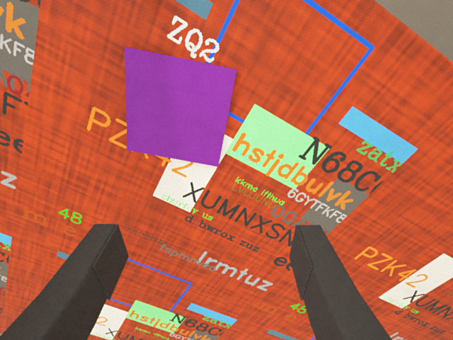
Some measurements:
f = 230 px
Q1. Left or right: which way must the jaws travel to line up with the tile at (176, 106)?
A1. Left

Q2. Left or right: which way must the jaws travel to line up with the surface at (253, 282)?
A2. Right

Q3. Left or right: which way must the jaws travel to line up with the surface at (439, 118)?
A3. Right

